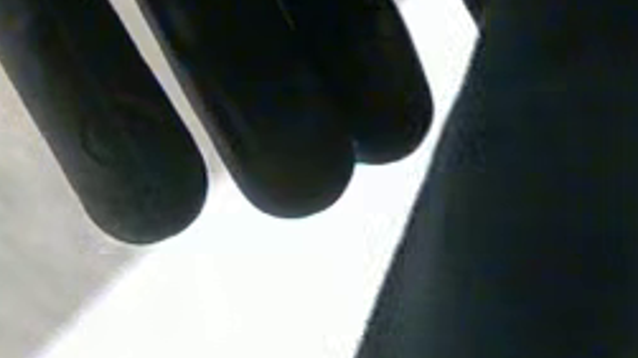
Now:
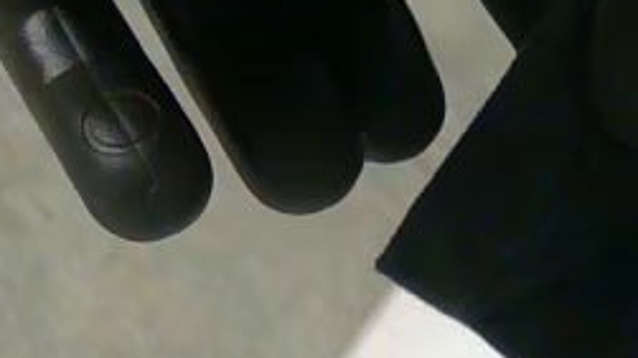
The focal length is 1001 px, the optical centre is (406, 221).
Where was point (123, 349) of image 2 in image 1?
[6, 166]
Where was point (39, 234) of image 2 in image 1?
out of view
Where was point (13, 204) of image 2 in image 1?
out of view
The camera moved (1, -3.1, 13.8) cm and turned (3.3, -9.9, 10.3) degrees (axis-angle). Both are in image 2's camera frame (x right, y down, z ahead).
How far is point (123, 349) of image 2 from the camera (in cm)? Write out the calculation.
Same point in image 1: (6, 166)
Lens distortion: small
Without the rotation = (6, 166) rotated by (-3.3, 9.9, -10.3) degrees = (196, 279)
Shift in x = 196 − 123 = 73 px
Pixels from centre = 196 − 406 = -210 px
Depth = (focal length × move right − pixels from centre × move ahead) ÷ shift = (1001 × 1 − (-210) × 13.8) ÷ 73 = (1001 − (-2898)) ÷ 73 = 3899 ÷ 73 = 53.4 cm
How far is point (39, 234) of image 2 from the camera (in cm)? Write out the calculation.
Same point in image 1: out of view, so can't triangulate
Estimated depth ≈ 52.1 cm
